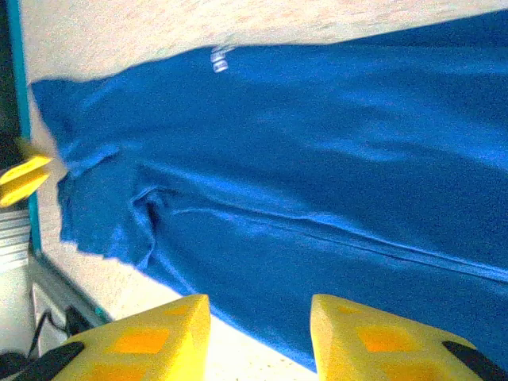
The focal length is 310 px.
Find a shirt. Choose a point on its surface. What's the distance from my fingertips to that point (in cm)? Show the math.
Where the fingertips would meet: pixel (259, 309), depth ≈ 9.3 cm
Shirt: pixel (317, 158), depth ≈ 19.3 cm
Forward = object depth - fingertip depth = 19.3 - 9.3 = 10.0 cm
Right of the fingertips ≈ 3.7 cm
Down from the fingertips ≈ -5.7 cm
Total distance = √(forward² + right² + down²) = √(10.0² + 3.7² + (-5.7)²) = 12.1 cm
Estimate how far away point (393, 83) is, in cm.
16.0
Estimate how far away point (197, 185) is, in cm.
25.7
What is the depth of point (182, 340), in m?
0.065
